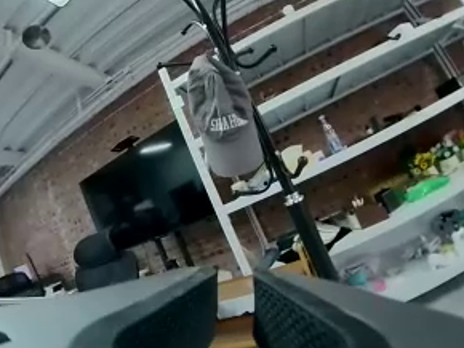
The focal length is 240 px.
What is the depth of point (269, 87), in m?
1.976
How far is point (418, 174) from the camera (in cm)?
132.0
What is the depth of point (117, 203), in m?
1.848
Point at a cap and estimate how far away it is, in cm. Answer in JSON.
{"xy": [220, 96], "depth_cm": 49.6}
